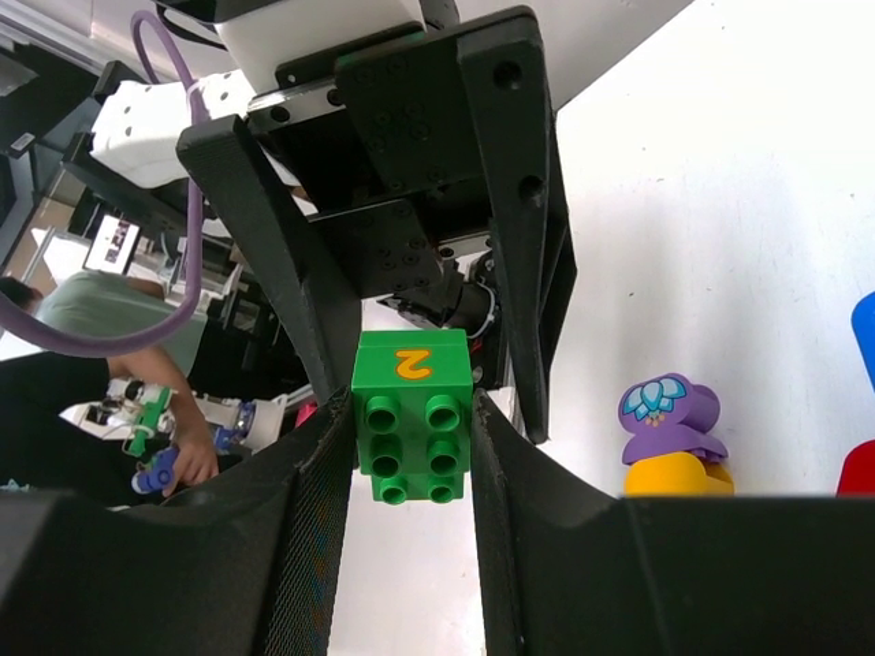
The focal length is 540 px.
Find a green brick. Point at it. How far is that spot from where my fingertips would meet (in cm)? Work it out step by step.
Where the fingertips would meet: pixel (415, 395), depth: about 14.9 cm
Green brick: pixel (412, 422), depth: about 14.3 cm
Ahead = object depth - fingertip depth = 14.3 - 14.9 = -0.6 cm
Right of the fingertips: about -0.1 cm
Down from the fingertips: about 0.7 cm
Straight-line distance = sqrt(ahead^2 + right^2 + down^2) = sqrt((-0.6)^2 + (-0.1)^2 + 0.7^2) = 0.9 cm
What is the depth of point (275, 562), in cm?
7.2
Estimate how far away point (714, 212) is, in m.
0.435
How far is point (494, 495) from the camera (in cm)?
8.9
